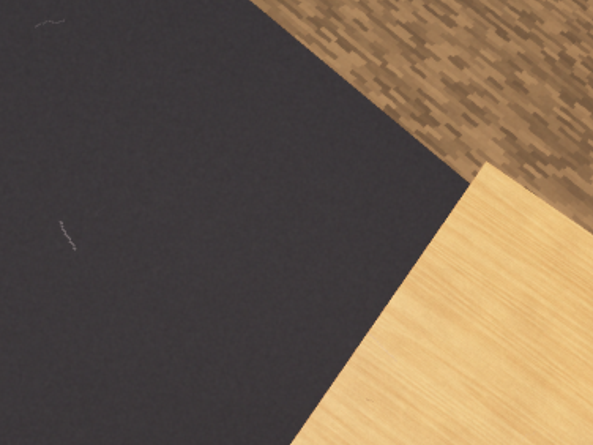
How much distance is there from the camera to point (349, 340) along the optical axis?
29.7 cm

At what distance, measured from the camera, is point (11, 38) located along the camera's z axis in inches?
12.92

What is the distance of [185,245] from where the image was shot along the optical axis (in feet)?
0.99

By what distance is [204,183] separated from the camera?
1.034 feet

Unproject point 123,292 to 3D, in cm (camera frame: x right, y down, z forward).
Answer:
(-6.9, 2.8, 28.8)

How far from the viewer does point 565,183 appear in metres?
1.38

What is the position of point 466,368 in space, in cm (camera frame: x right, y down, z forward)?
(7.0, 6.0, 30.1)

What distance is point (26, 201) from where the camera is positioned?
11.68 inches

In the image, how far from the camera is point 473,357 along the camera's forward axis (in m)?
0.30

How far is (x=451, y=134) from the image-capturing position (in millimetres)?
1379

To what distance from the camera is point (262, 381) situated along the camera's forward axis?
0.28m
